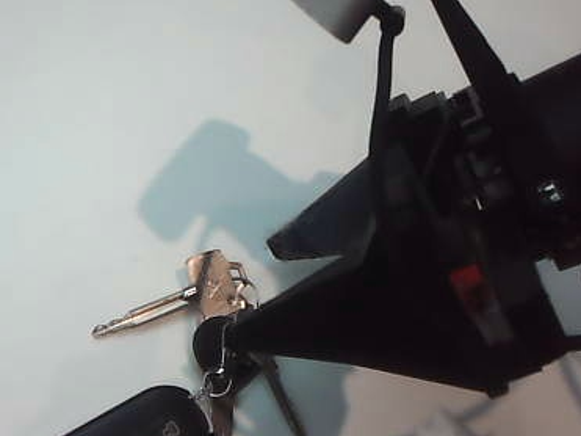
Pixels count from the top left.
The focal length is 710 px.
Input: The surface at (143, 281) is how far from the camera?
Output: 29.2 centimeters.
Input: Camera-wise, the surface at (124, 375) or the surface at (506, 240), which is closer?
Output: The surface at (506, 240).
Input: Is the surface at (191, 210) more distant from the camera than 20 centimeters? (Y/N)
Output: Y.
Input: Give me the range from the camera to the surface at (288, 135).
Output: 36.7 centimeters.
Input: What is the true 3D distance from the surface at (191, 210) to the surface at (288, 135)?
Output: 7.5 centimeters.
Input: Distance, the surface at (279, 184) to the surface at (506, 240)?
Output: 17.3 centimeters.
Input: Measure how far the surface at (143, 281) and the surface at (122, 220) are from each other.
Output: 3.1 centimeters.
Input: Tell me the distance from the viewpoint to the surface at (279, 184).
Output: 34.8 centimeters.
